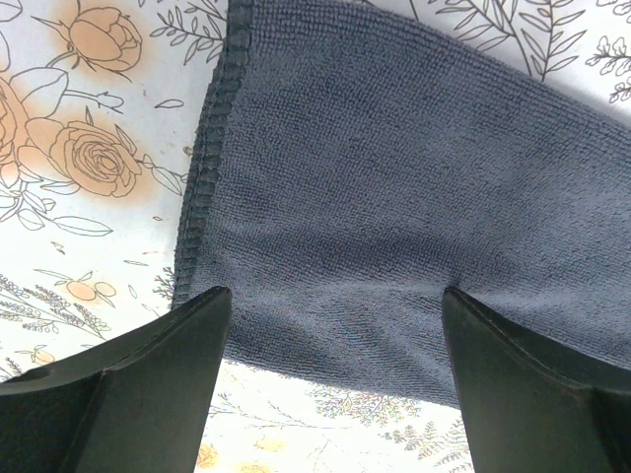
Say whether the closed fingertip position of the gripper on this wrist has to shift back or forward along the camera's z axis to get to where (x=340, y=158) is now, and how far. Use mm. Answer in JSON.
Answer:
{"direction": "back", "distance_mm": 23}

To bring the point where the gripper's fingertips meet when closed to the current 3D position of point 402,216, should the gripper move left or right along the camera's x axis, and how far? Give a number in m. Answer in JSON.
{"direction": "right", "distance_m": 0.021}

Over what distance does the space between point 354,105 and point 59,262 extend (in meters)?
0.132

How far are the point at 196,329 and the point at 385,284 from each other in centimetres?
6.5

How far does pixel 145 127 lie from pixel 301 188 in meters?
0.050

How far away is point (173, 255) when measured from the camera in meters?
0.162

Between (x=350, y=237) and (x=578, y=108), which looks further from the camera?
(x=350, y=237)

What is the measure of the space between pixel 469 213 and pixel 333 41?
0.217 ft

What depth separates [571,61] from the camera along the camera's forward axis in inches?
4.11

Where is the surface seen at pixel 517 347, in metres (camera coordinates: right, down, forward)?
(0.043, 0.024, 0.088)

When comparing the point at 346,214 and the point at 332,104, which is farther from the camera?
the point at 346,214

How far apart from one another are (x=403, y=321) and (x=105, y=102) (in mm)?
125

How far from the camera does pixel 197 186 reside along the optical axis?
13.6cm

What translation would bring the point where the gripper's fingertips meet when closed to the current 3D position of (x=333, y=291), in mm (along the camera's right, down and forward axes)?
(0, -1, 5)

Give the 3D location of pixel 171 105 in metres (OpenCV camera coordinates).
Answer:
(-0.041, -0.038, 0.125)

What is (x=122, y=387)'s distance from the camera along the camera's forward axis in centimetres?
8.0

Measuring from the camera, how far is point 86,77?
0.123m

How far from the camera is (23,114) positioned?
0.133 metres

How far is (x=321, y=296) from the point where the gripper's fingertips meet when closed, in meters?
0.009

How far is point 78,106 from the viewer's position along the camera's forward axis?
0.423 feet

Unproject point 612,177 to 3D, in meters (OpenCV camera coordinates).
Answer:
(0.086, -0.017, 0.116)

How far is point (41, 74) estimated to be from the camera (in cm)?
12.4

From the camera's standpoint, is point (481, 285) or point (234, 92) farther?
point (481, 285)

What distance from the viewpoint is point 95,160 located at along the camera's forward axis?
0.140 metres

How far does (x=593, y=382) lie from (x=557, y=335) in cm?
10.7
